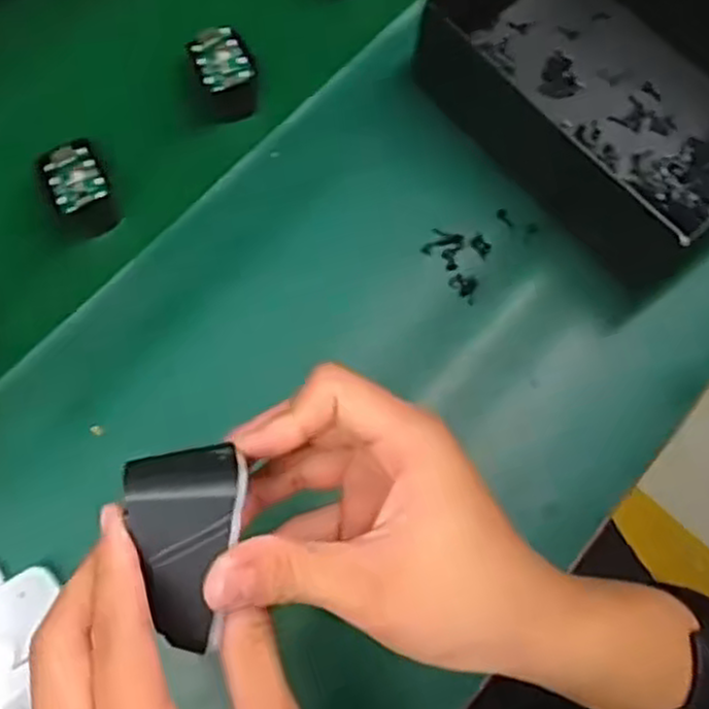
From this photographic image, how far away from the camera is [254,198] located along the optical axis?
21.68 inches

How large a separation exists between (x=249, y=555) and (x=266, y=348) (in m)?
0.292

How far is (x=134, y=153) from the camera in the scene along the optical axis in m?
0.720

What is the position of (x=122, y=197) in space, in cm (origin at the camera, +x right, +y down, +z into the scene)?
(-22.3, -15.2, 72.4)

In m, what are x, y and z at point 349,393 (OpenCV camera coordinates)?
(-0.002, 0.014, 0.282)

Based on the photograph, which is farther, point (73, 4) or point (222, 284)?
point (73, 4)

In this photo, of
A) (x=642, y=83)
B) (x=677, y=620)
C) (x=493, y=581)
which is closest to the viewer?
(x=493, y=581)

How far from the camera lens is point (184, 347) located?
0.540 m

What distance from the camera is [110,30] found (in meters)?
0.694

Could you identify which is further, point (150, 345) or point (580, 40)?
point (580, 40)

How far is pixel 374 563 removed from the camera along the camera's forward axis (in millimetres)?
274

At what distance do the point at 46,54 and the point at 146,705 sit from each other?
2.101 ft

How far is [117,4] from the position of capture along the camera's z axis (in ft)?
2.252

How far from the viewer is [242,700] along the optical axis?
0.884 feet

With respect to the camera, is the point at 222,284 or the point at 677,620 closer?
the point at 677,620

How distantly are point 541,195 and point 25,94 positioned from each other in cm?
48.8

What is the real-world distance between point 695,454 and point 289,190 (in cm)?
95.2

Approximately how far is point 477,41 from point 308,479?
40.3 cm

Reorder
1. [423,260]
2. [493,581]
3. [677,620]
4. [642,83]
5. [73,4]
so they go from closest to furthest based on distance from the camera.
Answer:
[493,581]
[677,620]
[423,260]
[642,83]
[73,4]

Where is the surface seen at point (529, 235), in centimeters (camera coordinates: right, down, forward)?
(12.6, -8.6, 54.7)

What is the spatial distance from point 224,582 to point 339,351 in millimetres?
297

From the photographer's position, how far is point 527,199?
54.1cm

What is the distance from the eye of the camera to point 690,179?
0.551 metres
